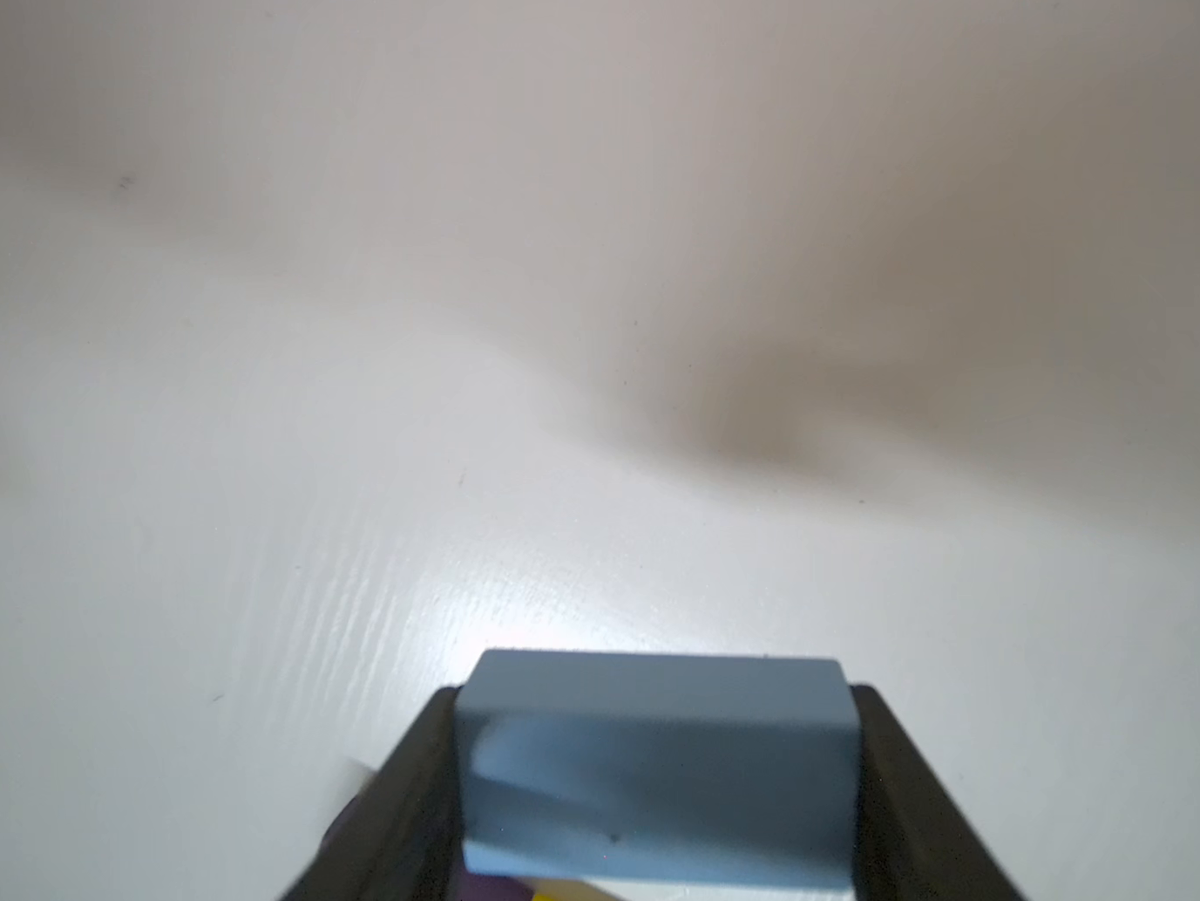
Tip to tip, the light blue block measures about six centimetres.
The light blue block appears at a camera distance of eight centimetres.
